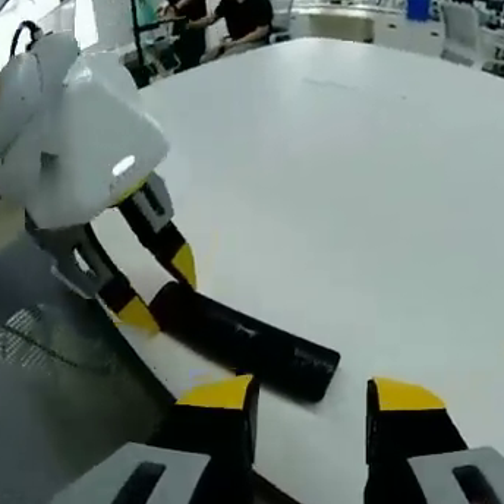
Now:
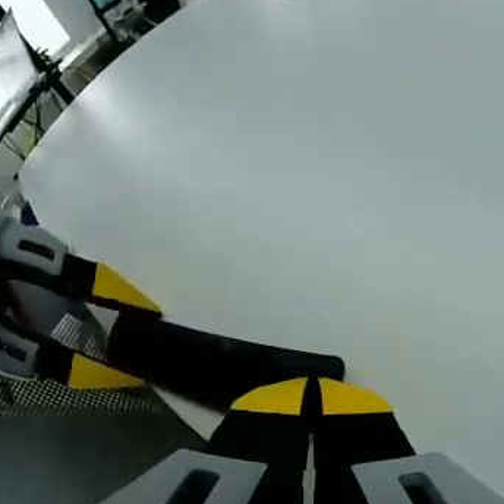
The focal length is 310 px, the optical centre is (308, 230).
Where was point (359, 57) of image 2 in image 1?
[363, 159]
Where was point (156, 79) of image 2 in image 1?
[185, 123]
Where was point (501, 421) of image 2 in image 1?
hidden
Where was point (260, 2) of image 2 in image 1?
[287, 80]
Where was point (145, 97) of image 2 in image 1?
[174, 136]
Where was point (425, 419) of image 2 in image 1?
hidden
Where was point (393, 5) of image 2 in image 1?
[399, 116]
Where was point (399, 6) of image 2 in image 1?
[403, 119]
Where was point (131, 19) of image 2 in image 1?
[159, 47]
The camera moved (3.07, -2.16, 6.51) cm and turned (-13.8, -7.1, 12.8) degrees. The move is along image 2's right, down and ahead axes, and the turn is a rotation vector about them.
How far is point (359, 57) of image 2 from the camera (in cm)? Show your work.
Same point in image 1: (363, 159)
Lens distortion: too large to triangulate
Depth ≈ 26.6 cm
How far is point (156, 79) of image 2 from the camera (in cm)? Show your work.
Same point in image 1: (185, 123)
Lens distortion: too large to triangulate
Depth ≈ 40.0 cm
